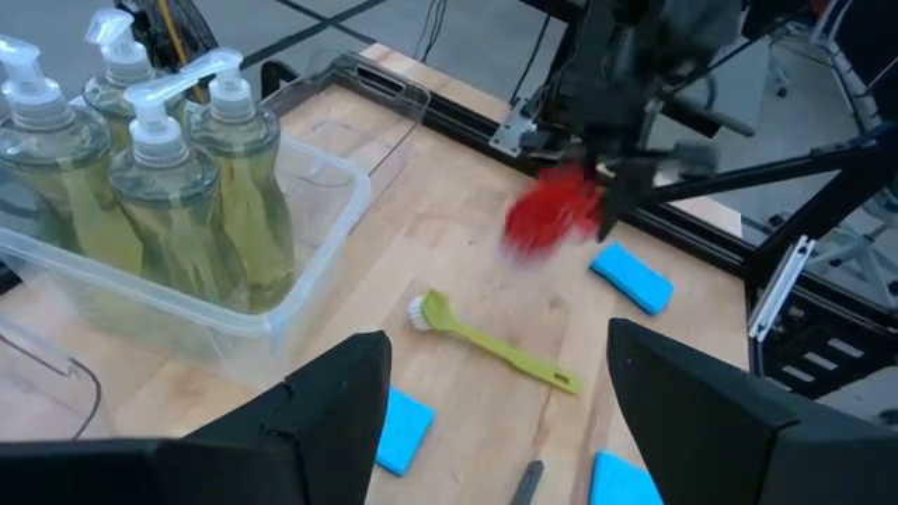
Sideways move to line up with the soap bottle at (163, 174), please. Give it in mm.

Left: 188 mm.

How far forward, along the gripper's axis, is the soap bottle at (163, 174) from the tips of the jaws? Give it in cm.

Around 17.9 cm.

